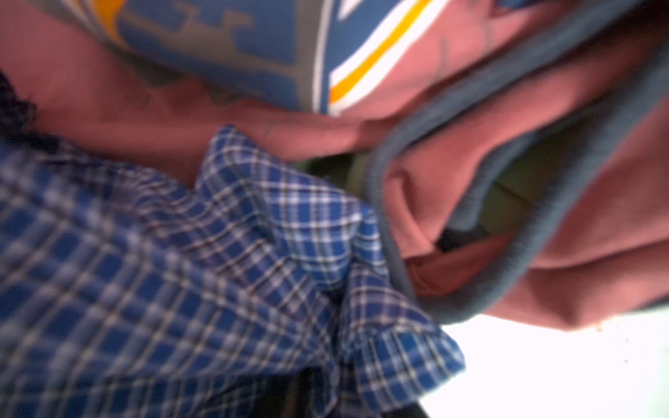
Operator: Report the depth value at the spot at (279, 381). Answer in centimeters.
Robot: Maybe 6.5 centimeters.
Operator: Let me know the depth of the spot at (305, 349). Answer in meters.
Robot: Its depth is about 0.061 meters.
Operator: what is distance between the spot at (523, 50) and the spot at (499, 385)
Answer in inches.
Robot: About 4.3 inches apart.
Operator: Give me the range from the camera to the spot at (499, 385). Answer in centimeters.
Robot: 9.2 centimeters from the camera.
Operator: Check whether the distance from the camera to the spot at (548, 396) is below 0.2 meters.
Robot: yes
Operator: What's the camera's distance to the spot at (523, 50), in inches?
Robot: Approximately 2.0 inches.
